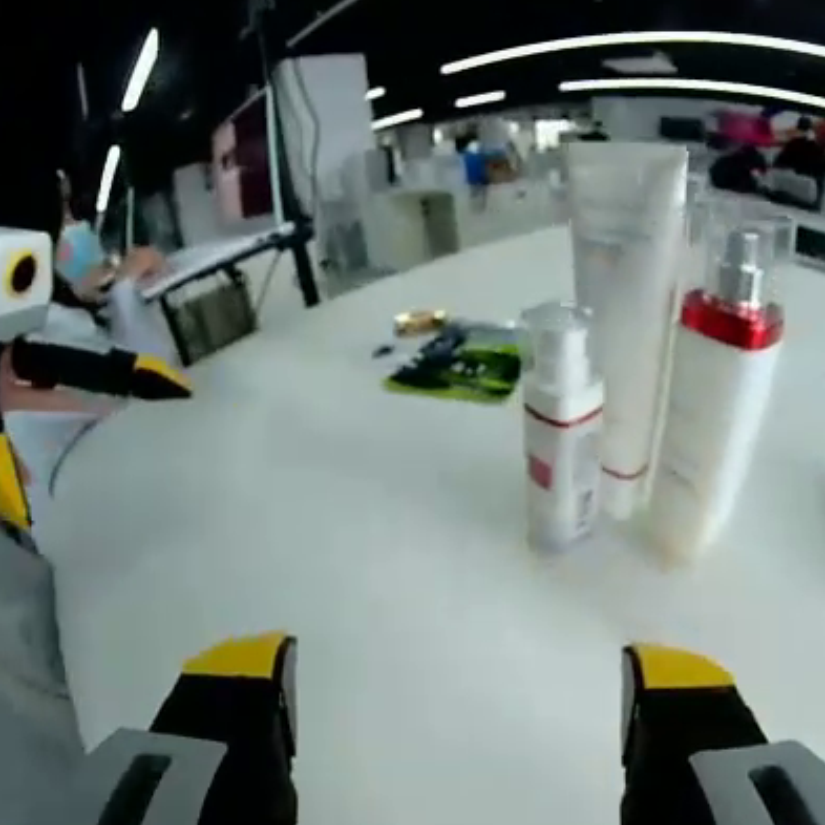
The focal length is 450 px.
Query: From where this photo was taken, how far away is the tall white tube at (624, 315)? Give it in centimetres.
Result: Estimated at 16.9 centimetres.
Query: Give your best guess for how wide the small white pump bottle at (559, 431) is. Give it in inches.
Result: 1.3 inches
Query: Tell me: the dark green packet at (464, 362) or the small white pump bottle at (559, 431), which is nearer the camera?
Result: Closer: the small white pump bottle
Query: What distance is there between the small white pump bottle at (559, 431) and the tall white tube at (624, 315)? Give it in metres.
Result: Just about 0.055 metres.
